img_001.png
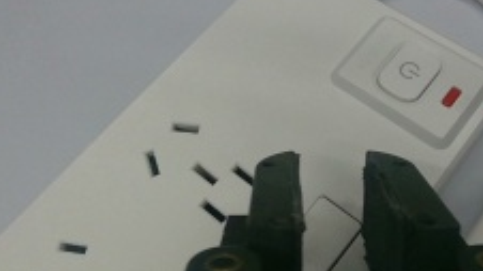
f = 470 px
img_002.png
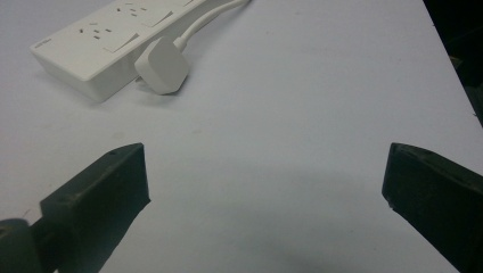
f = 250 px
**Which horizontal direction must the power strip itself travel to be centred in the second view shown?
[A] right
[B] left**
A

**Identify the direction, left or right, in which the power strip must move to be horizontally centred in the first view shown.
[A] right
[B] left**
B

